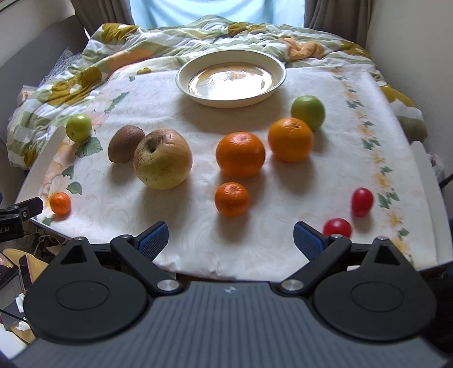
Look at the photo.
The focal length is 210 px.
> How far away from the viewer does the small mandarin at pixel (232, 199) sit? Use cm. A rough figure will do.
21 cm
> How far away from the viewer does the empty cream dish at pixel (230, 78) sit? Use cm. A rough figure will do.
38 cm
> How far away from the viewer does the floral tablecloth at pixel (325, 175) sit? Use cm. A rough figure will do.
25 cm
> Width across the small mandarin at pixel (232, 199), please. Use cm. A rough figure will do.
4 cm
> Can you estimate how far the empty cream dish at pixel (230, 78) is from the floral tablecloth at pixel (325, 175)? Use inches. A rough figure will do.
10 in
